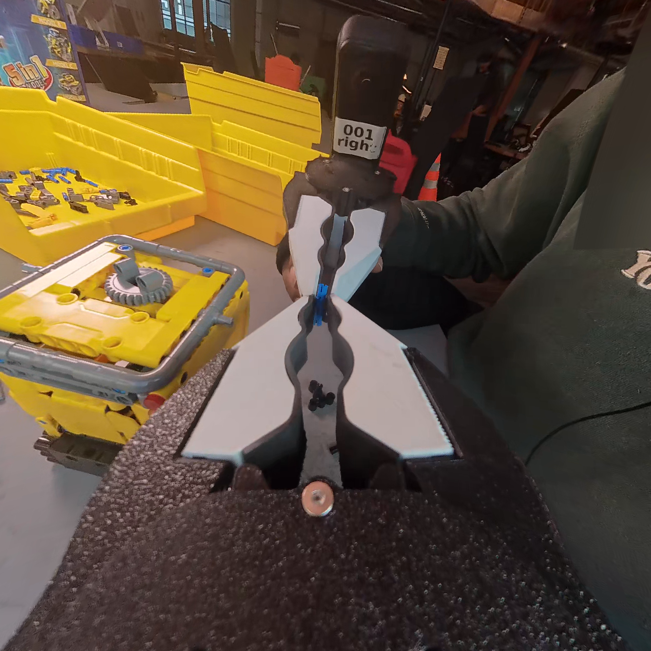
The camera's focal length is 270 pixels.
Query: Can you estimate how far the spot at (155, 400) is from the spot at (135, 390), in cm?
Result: 0.8 cm
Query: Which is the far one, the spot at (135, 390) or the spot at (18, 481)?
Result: The spot at (18, 481)
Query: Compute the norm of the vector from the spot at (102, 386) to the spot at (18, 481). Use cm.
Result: 11.3 cm
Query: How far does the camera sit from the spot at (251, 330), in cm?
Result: 27.6 cm
